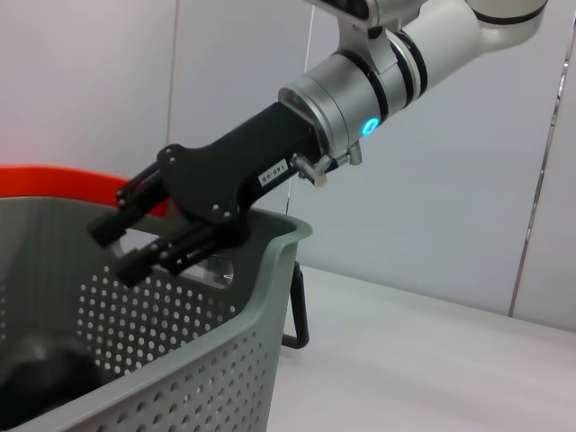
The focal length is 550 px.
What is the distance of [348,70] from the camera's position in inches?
14.31

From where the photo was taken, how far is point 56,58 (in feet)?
1.494

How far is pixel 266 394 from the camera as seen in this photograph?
338 millimetres

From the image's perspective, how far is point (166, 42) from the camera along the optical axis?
57.0 centimetres

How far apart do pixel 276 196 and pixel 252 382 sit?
670 millimetres

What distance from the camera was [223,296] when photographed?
39.8cm

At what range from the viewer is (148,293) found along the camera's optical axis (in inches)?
16.93

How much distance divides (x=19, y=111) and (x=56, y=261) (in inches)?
4.81

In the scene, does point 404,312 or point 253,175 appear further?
point 404,312

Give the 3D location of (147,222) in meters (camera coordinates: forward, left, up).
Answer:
(0.425, 0.104, -0.003)

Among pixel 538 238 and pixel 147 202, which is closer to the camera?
pixel 147 202

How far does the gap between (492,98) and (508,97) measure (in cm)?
2.0

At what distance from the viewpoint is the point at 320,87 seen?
36.0 cm

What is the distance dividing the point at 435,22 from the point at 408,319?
1.543ft

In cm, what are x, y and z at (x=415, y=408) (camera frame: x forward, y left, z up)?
(52.2, -12.6, -17.8)

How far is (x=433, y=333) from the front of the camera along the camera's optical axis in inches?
28.07

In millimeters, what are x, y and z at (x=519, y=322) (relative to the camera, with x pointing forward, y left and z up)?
(799, -343, -149)

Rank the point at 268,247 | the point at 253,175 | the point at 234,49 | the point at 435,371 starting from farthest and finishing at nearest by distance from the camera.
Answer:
the point at 234,49 > the point at 435,371 > the point at 253,175 > the point at 268,247

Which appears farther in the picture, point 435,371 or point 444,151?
point 444,151

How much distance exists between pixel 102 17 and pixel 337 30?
465 millimetres

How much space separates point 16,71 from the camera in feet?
1.402

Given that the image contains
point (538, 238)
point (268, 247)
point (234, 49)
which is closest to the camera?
point (268, 247)

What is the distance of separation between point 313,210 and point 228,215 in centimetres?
61.9
